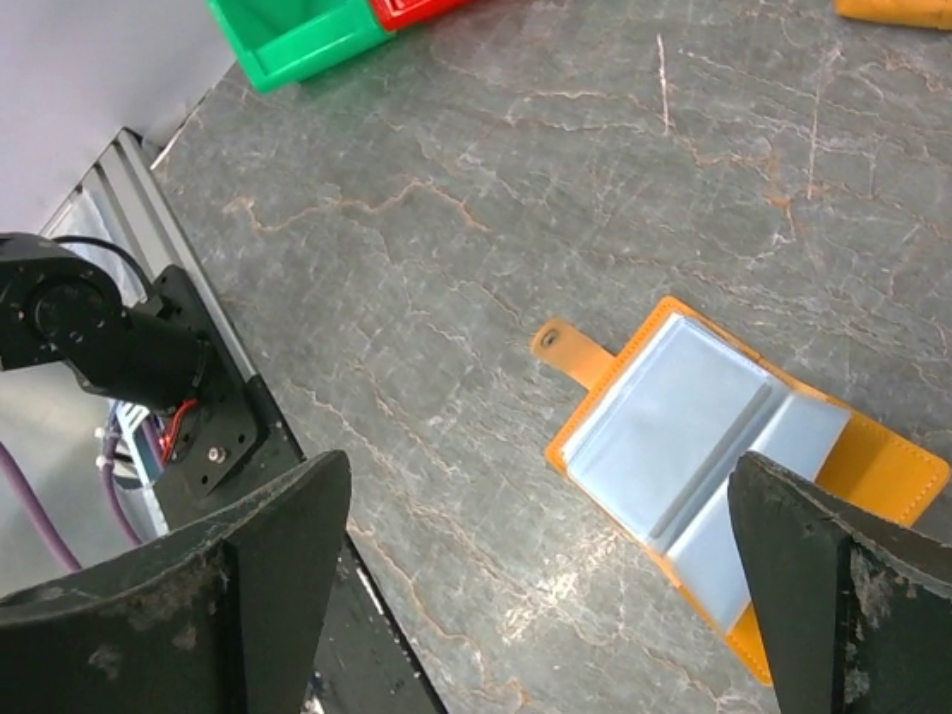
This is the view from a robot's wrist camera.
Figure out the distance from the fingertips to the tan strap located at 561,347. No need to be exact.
214 millimeters.
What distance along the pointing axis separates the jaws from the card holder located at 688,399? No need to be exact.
111 millimeters.
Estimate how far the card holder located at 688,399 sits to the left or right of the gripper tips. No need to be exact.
Right by 69 millimeters.
